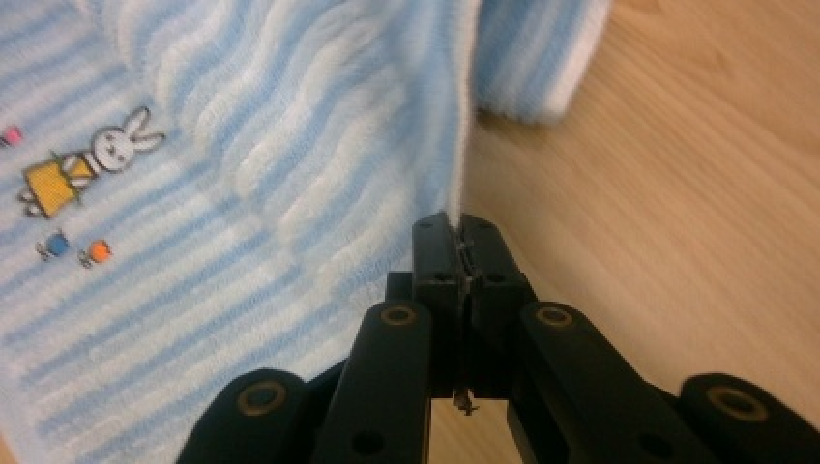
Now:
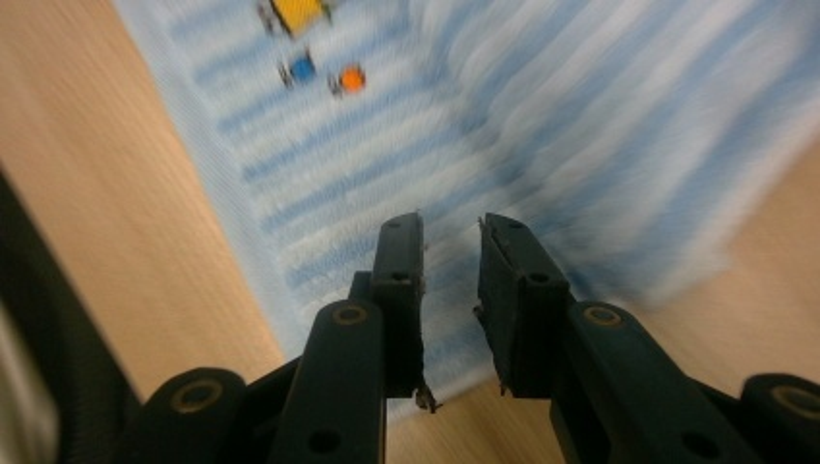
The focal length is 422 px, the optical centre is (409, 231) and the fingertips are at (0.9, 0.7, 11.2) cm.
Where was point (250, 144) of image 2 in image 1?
[10, 313]
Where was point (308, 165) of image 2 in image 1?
[60, 327]
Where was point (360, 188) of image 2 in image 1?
[101, 344]
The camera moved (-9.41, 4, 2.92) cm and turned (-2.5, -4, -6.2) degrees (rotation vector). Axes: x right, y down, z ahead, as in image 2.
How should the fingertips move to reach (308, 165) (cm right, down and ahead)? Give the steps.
Match in image 1: (60, 327)
Lens distortion: small
Without the rotation = (60, 327) rotated by (2.5, 4, 6.2) degrees = (102, 269)
Shift in x = 102 − 308 = -206 px
Pixels from centre = 102 − 409 = -307 px
Depth = (focal length × move right − pixels from centre × move ahead) / shift = (422 × (-9.41) − (-307) × 2.92) / (-206) = (-3971.02 − (-896.44)) / (-206) = -3074.58 / (-206) = 14.9 cm
Right of the camera = (x − centre x) × depth / focal length = (308 − 409) × 14.9 / 422 = -3.6 cm
Down from the camera = (y − centre y) × depth / focal length = (165 − 231) × 14.9 / 422 = -2.3 cm
From the fingertips = (right, down, depth) − fingertips = (-3.6, -2.3, 14.9) − (0.9, 0.7, 11.2) = (-4.5, -3.0, 3.7) cm
Would the fingertips close on that exact spot? no
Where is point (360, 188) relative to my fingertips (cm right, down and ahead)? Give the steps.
Match in image 1: (101, 344)
Lens distortion: small
Without the rotation = (101, 344) rotated by (2.5, 4, 6.2) degrees = (138, 289)
Shift in x = 138 − 360 = -222 px
Pixels from centre = 138 − 409 = -271 px
Depth = (focal length × move right − pixels from centre × move ahead) / shift = (422 × (-9.41) − (-271) × 2.92) / (-222) = (-3971.02 − (-791.32)) / (-222) = -3179.7 / (-222) = 14.3 cm
Right of the camera = (x − centre x) × depth / focal length = (360 − 409) × 14.3 / 422 = -1.7 cm
Down from the camera = (y − centre y) × depth / focal length = (188 − 231) × 14.3 / 422 = -1.5 cm
From the fingertips = (right, down, depth) − fingertips = (-1.7, -1.5, 14.3) − (0.9, 0.7, 11.2) = (-2.6, -2.2, 3.1) cm
Would the fingertips close on that exact spot? no
